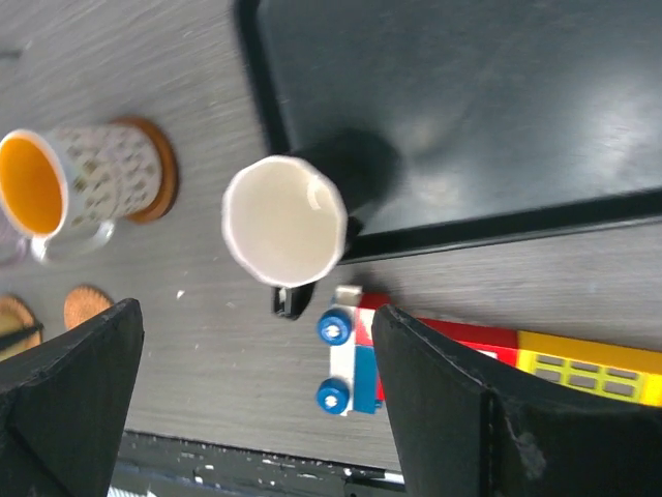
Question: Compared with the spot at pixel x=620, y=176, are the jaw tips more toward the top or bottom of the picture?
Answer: bottom

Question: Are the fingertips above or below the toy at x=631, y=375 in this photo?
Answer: above

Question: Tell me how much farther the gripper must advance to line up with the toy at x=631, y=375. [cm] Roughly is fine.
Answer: 4

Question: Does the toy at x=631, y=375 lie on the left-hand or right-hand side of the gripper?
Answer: right

